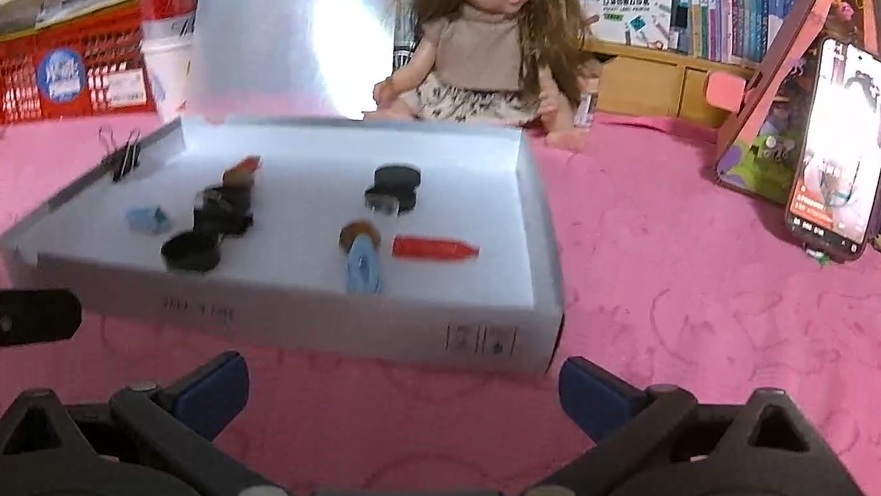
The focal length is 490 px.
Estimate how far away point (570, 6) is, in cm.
44.0
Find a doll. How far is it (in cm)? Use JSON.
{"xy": [499, 54], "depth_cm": 45.3}
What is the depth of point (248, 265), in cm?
26.0
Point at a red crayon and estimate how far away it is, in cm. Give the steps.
Pixel: (404, 245)
Opposite edges: (392, 246), (479, 251)
Size in pixels = √((479 − 392)² + (251 − 246)²) = 87 px
Actual size ≈ 4.8 cm
Distance = focal length × actual size ÷ size in pixels = 490 × 4.8 ÷ 87 = 27.0 cm
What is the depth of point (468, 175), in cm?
36.5
